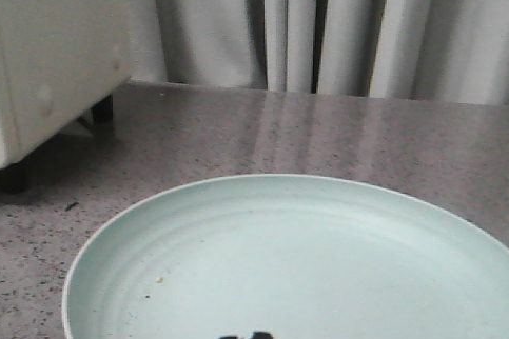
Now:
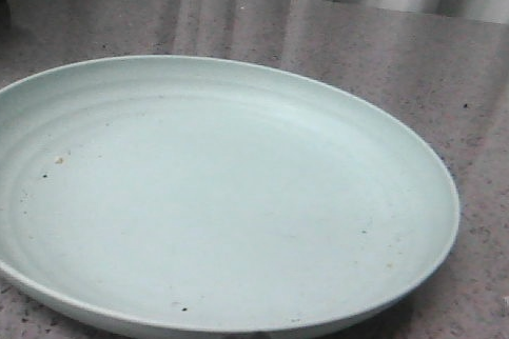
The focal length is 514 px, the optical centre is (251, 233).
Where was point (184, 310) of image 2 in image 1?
out of view
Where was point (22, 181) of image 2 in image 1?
[128, 302]
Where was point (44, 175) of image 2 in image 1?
[147, 295]
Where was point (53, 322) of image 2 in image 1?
out of view
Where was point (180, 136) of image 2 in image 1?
[269, 250]
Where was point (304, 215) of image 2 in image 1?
[395, 336]
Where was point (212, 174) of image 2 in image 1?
[300, 290]
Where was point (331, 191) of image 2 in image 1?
[422, 308]
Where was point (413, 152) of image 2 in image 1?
[508, 268]
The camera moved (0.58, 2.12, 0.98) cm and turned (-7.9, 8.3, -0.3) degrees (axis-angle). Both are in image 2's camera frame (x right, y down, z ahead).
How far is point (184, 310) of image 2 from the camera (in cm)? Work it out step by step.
Match in image 1: out of view, so can't triangulate
Depth by eye ≈ 17.6 cm
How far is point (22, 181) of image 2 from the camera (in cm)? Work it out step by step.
Match in image 1: (128, 302)
Lens distortion: small
Without the rotation = (128, 302) rotated by (7.9, -8.3, 0.3) degrees = (47, 231)
Disparity in y = 231 − 181 = 50 px
Pixels from centre = 231 − 233 = -2 px
Depth = (focal length × move down − pixels from centre × move ahead) / disparity = (514 × 2.12 − (-2) × 0.98) / 50 = (1089.68 − (-1.96)) / 50 = 1091.64 / 50 = 21.8 cm
